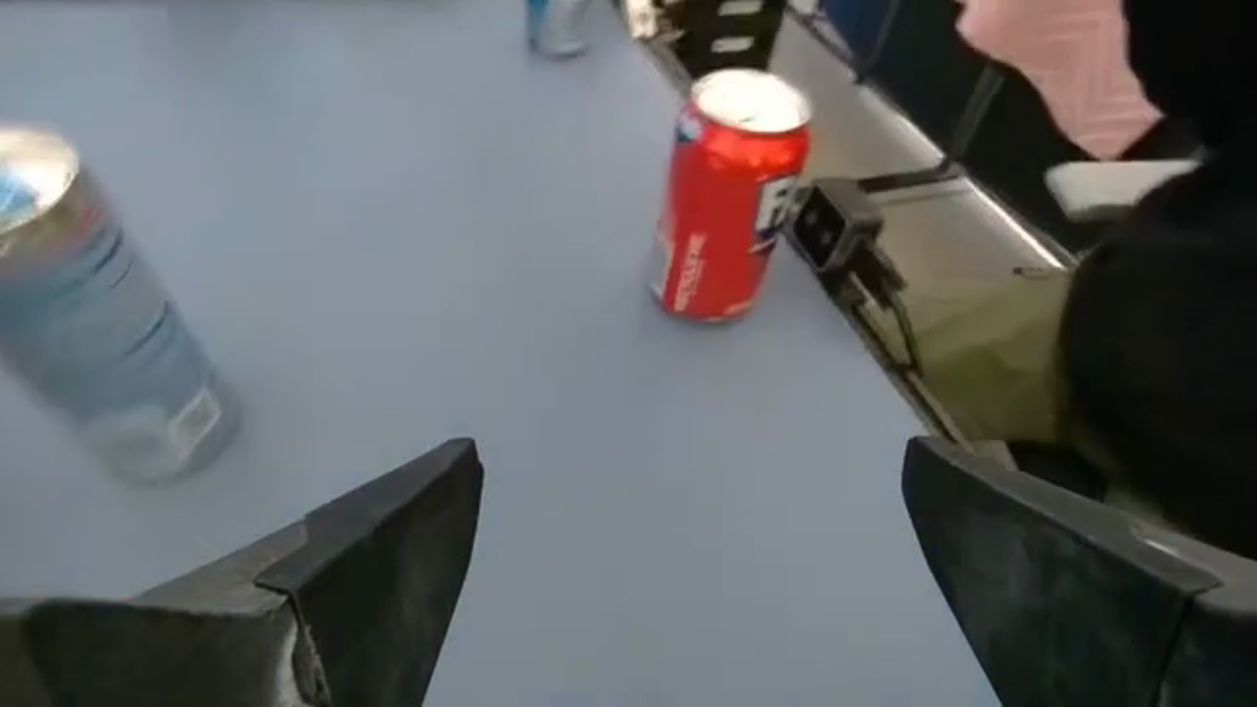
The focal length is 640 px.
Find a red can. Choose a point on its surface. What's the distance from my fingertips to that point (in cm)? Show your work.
Where the fingertips would meet: pixel (693, 470), depth ≈ 11.0 cm
Red can: pixel (739, 154), depth ≈ 28.8 cm
Ahead = object depth - fingertip depth = 28.8 - 11.0 = 17.8 cm
Right of the fingertips ≈ 3.7 cm
Down from the fingertips ≈ -11.2 cm
Distance = sqrt(ahead^2 + right^2 + down^2) = sqrt(17.8^2 + 3.7^2 + (-11.2)^2) = 21.4 cm
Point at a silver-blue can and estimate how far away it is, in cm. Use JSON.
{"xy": [99, 344], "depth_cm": 21.3}
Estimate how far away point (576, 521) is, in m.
0.289
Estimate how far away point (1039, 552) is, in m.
0.075
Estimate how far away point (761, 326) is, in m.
0.389
